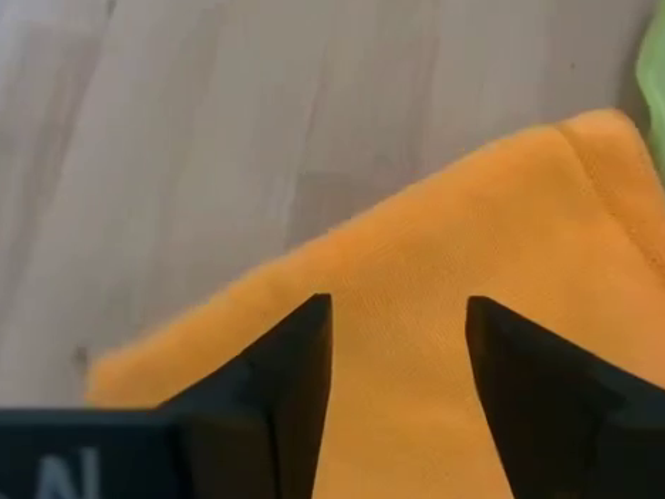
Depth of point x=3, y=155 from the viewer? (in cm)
18.5 cm
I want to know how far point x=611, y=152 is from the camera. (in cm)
16.1 cm
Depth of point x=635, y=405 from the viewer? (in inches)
2.4 in
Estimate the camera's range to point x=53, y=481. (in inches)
1.4 in
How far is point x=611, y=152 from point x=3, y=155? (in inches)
9.1 in
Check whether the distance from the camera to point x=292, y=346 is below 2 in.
No
